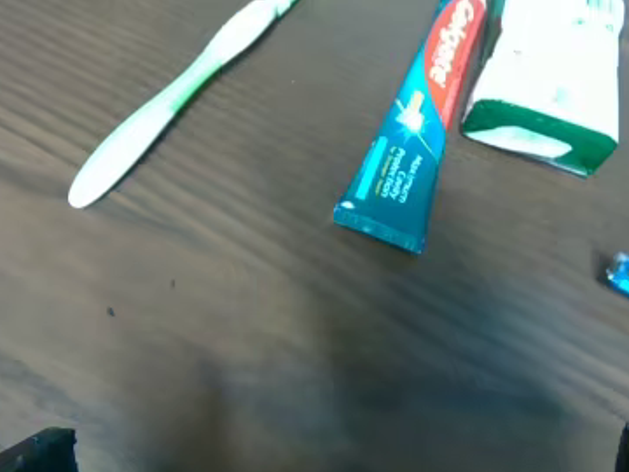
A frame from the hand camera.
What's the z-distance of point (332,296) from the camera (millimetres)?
193 mm
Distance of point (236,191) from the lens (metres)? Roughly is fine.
0.21 m
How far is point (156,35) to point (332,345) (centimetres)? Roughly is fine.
15 cm
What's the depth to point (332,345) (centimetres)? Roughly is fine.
19 cm
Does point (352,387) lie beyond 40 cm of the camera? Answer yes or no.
no
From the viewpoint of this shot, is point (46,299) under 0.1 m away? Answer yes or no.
no
